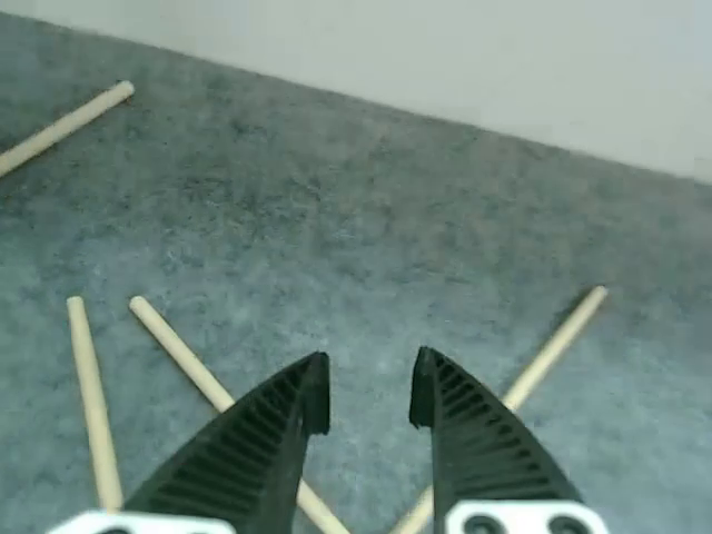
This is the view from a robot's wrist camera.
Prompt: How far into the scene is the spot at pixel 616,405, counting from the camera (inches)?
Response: Roughly 7.7 in.

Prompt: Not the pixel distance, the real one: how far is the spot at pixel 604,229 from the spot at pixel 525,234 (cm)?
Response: They're about 4.2 cm apart.

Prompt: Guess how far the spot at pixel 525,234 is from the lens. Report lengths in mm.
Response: 227 mm.

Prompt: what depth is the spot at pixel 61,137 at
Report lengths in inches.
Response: About 7.9 in from the camera.

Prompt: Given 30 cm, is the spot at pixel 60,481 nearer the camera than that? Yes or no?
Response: Yes

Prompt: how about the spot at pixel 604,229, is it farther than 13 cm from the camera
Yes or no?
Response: Yes

